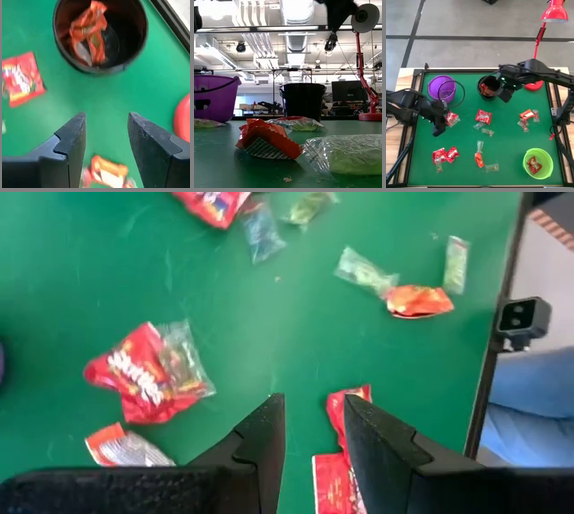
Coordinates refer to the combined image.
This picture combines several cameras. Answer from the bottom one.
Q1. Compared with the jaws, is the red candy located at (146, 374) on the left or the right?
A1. Left

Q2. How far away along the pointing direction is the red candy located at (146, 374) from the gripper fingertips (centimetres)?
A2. 13.7 centimetres

